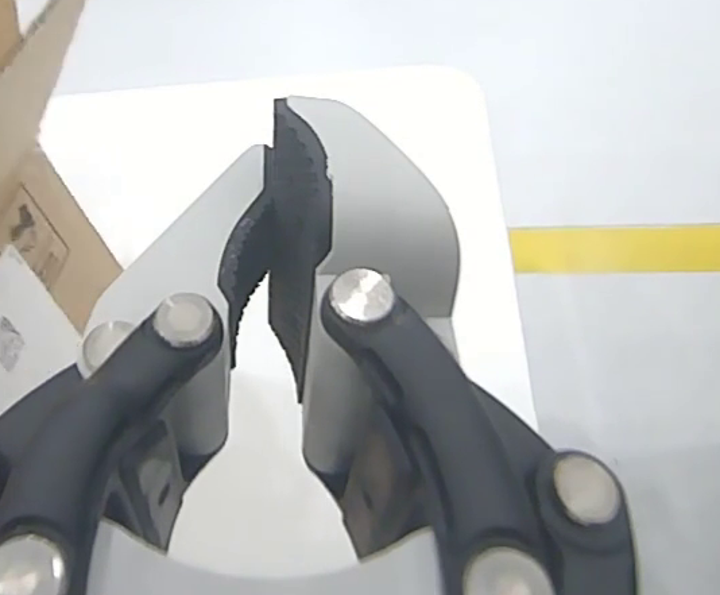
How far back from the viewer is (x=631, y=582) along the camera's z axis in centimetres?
7.2

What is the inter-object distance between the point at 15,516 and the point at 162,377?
0.022m

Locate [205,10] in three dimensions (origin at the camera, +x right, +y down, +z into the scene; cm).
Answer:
(-48.1, -86.2, 182.6)

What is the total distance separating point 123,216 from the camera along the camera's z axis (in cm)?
48.9

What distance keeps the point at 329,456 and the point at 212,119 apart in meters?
0.490

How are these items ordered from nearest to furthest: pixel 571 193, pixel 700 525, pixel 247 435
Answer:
pixel 247 435 < pixel 700 525 < pixel 571 193

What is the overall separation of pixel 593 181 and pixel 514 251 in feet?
0.771

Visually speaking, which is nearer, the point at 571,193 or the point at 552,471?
the point at 552,471

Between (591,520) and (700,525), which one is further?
(700,525)

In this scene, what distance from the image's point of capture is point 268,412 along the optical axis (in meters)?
0.385

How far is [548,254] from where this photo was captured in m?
1.169

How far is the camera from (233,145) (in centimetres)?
52.0

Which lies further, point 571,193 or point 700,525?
point 571,193

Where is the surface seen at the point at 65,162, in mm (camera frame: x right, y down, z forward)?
(-263, -113, 537)

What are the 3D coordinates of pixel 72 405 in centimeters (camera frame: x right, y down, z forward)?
(-3.4, 1.3, 7.6)

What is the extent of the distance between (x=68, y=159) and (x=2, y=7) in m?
0.276

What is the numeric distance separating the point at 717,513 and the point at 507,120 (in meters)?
0.802

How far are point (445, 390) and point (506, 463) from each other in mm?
10

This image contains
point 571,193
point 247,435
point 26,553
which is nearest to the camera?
point 26,553

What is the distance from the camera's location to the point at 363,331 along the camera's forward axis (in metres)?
0.087

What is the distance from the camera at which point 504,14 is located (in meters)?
1.623

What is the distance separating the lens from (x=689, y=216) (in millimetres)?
1182

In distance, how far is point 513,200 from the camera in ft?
4.102
